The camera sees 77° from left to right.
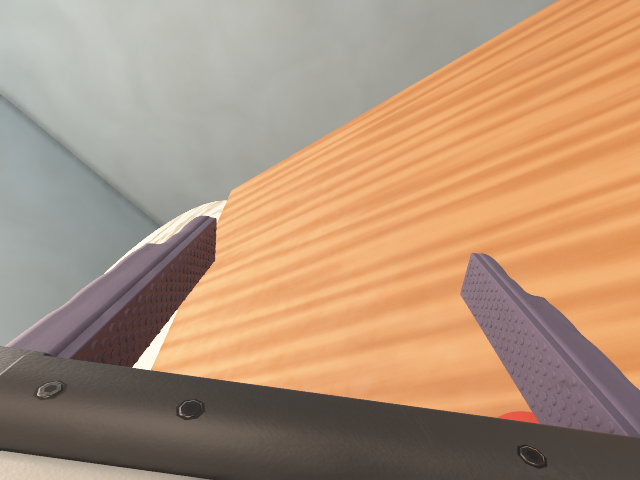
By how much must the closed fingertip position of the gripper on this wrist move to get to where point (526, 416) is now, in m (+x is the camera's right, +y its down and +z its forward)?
(0.104, 0.089, 0.016)

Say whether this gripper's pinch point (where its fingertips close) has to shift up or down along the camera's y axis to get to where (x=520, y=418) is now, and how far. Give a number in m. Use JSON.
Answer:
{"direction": "down", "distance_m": 0.091}

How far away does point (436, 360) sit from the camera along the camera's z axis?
1.105 ft

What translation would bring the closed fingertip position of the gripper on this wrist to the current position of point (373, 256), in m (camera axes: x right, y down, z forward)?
(0.052, 0.011, 0.266)

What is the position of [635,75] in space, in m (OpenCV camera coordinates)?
(0.322, -0.168, 0.412)

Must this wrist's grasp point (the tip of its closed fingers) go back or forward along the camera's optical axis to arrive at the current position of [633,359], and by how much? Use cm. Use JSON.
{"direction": "forward", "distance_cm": 4.7}

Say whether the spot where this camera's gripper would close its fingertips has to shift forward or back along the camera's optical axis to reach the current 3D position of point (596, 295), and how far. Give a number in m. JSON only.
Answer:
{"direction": "forward", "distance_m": 0.086}

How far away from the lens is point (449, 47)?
137.1cm

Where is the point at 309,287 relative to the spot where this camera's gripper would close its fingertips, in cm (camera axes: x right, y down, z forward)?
(-2.4, 5.1, 30.2)

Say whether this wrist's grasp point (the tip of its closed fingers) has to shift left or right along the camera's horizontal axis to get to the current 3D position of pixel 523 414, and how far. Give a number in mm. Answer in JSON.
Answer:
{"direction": "right", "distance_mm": 103}

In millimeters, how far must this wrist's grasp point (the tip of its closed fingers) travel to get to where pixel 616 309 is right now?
211

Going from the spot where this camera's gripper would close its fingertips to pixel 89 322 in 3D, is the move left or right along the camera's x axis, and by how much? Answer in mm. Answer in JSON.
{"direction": "left", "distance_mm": 71}

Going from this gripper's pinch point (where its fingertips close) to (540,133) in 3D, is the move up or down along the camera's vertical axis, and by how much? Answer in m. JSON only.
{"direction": "up", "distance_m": 0.125}

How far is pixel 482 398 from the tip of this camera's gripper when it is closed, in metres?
0.175

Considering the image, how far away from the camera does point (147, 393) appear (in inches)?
2.79

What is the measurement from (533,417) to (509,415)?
0.041 ft

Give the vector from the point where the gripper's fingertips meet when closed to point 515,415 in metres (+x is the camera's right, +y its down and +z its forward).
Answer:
(0.099, 0.090, 0.019)

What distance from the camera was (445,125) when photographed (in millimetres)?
567
